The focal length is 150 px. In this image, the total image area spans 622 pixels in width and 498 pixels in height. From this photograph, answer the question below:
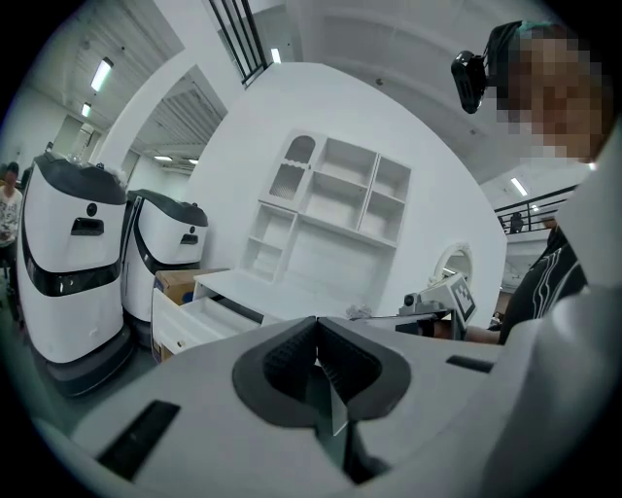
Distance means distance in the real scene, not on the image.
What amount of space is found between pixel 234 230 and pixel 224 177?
0.57 meters

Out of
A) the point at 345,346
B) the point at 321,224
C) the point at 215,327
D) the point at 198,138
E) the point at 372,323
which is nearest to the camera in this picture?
the point at 345,346

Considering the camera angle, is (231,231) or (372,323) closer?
(372,323)

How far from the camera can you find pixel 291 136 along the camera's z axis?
0.94m

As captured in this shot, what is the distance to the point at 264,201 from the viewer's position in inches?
36.53

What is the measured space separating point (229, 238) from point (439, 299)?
54.85 inches

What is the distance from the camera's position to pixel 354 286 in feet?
3.68

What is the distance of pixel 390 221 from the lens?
1074mm

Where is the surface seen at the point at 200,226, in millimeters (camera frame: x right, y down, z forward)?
(-841, -157, 931)

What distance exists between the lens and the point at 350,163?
113.6 cm

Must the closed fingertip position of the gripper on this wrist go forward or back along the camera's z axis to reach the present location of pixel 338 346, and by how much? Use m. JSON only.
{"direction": "back", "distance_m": 0.036}

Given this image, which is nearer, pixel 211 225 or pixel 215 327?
pixel 215 327

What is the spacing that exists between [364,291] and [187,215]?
1412mm

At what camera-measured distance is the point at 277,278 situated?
0.97 metres

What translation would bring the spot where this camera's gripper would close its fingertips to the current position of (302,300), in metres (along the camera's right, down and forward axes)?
(-0.073, 0.266, 0.740)

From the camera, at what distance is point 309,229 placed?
1160 mm

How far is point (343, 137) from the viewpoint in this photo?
117.9cm

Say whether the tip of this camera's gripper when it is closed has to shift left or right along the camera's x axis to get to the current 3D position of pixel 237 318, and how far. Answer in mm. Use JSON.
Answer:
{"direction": "left", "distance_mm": 378}

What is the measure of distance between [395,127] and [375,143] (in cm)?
36.8

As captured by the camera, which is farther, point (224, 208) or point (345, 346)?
point (224, 208)

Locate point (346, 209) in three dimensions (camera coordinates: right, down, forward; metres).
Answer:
(0.267, -0.305, 1.152)

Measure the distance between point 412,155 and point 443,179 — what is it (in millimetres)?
411

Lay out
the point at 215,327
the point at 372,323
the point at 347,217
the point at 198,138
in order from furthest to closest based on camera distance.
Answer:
the point at 198,138, the point at 347,217, the point at 215,327, the point at 372,323

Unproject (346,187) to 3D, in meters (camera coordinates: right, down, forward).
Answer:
(0.240, -0.437, 1.010)

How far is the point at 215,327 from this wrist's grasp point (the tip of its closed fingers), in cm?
72.9

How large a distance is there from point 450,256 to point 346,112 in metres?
1.76

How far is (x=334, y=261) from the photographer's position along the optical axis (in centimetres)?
114.1
